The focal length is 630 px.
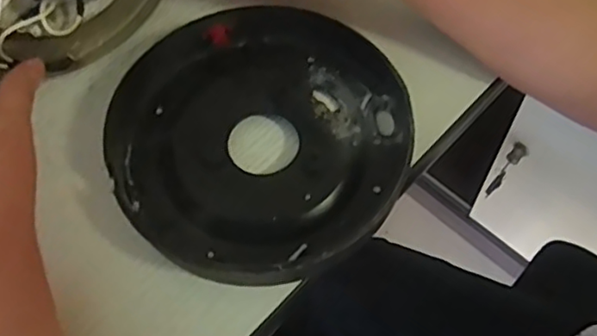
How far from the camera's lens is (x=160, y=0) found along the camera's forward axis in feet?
1.269

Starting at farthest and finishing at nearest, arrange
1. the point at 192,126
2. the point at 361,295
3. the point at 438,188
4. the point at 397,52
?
the point at 438,188 → the point at 361,295 → the point at 397,52 → the point at 192,126

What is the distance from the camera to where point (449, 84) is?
365 mm

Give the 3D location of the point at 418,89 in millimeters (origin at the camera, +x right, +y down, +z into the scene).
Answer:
(70, -46, 364)

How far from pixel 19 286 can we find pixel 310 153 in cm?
14.8

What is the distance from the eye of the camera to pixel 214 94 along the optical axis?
34.6cm

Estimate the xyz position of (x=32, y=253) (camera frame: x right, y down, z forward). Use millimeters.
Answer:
(-112, 36, 274)

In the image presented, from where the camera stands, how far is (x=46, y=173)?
342 mm

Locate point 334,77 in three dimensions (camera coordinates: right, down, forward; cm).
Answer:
(2.1, -5.2, 36.0)

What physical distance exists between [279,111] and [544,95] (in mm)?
152

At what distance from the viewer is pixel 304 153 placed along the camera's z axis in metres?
0.330

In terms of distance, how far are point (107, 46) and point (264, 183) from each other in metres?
0.134

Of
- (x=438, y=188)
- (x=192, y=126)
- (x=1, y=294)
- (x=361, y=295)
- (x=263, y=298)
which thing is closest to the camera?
(x=1, y=294)

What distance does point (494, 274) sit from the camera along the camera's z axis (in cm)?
108.6

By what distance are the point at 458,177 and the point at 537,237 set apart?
16.6 centimetres

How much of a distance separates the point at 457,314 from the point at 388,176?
27.3 cm

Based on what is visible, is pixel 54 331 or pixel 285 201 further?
pixel 285 201

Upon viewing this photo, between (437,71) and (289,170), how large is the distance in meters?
0.113

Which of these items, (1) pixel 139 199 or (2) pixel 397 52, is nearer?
(1) pixel 139 199

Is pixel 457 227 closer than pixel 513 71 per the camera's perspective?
No

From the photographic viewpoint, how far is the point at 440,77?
0.367 meters

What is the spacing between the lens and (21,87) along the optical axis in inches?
12.65

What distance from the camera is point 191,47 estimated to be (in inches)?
14.42
